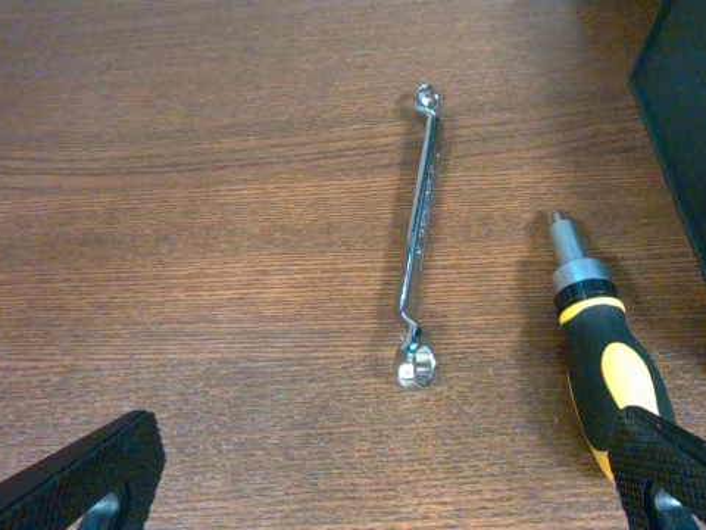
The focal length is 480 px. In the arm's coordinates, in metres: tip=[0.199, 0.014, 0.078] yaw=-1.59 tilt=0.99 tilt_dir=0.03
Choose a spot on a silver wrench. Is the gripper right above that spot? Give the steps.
Silver wrench: pixel (415, 362)
Going straight down, the gripper lands at: (407, 485)
Gap right in the image ≈ 0.004 m
Gap up in the image ≈ 0.045 m
Image right, in the arm's axes = (cos(yaw), sin(yaw)) = (cos(-1.59), sin(-1.59)) = (-0.019, -1.000)
Image up, in the arm's axes = (-sin(yaw), cos(yaw)) = (1.000, -0.019)
Move = gap right × image right + gap up × image up = 0.004 × (-0.019, -1.000) + 0.045 × (1.000, -0.019) = (0.045, -0.005) m
New position = tip + move = (0.199, 0.014) + (0.045, -0.005) = (0.244, 0.009) m
Distance to move = √(0.045² + (-0.005)²) = 0.045 m
Lined up (within 0.02 m)? 0.045 ≥ 0.02, so no
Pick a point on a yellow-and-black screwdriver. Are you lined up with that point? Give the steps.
Yellow-and-black screwdriver: pixel (615, 382)
Going straight down, the gripper lands at: (407, 485)
Gap right in the image ≈ 0.071 m
Gap up in the image ≈ 0.028 m
Image right, in the arm's axes = (cos(yaw), sin(yaw)) = (cos(-1.59), sin(-1.59)) = (-0.019, -1.000)
Image up, in the arm's axes = (-sin(yaw), cos(yaw)) = (1.000, -0.019)
Move = gap right × image right + gap up × image up = 0.071 × (-0.019, -1.000) + 0.028 × (1.000, -0.019) = (0.027, -0.072) m
New position = tip + move = (0.199, 0.014) + (0.027, -0.072) = (0.226, -0.058) m
Distance to move = √(0.027² + (-0.072)²) = 0.077 m
Lined up (within 0.02 m)? 0.077 ≥ 0.02, so no
